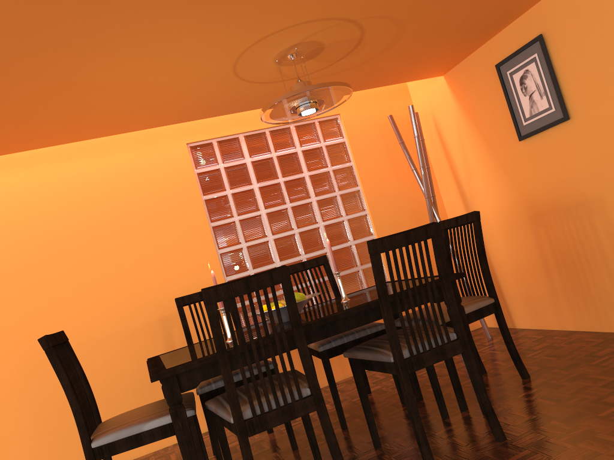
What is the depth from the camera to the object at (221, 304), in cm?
210.3
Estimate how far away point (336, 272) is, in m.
2.339
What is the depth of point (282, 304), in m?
2.223
